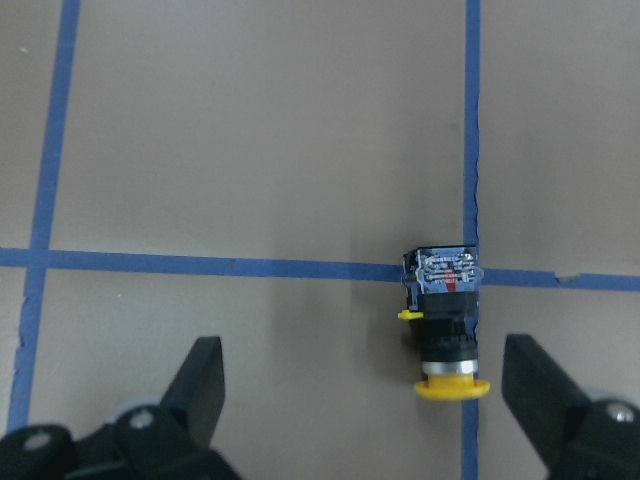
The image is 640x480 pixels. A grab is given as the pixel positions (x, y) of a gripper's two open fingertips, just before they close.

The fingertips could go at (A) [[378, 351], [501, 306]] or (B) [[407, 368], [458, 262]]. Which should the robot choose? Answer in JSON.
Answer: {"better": "A", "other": "too_narrow"}

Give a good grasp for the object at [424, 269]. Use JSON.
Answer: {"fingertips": [[376, 332], [489, 304]]}

